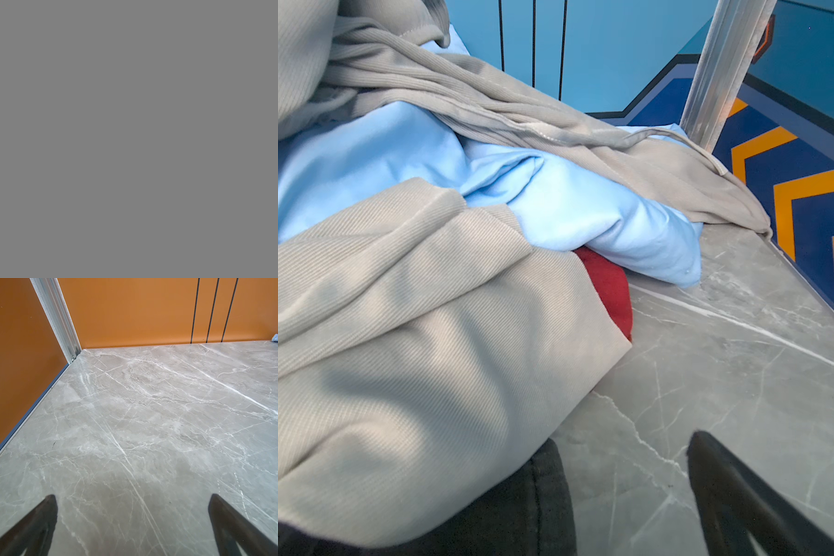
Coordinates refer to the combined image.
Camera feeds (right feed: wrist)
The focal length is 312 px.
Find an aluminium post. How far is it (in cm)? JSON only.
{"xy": [720, 71], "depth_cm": 39.3}
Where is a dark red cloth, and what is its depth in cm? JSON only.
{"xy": [609, 288], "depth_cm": 19.1}
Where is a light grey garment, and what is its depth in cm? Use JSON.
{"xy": [368, 347], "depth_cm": 9.7}
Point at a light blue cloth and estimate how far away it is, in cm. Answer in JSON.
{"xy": [580, 211], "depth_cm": 16.0}
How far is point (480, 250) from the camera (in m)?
0.125
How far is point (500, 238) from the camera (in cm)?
13.1
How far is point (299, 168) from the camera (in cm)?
12.5
